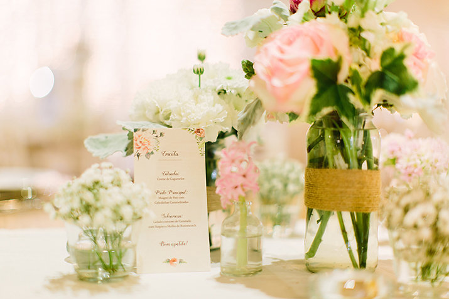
the clear glass vase at pixel [342, 194] estimated length ... 17.8 cm
depth to the menu card ... 78.9 cm
the clear glass vase at pixel [342, 194] aperture needed ... 8.6 cm
the flower arrangement in jar at pixel [242, 215] overall length ... 15.9 cm
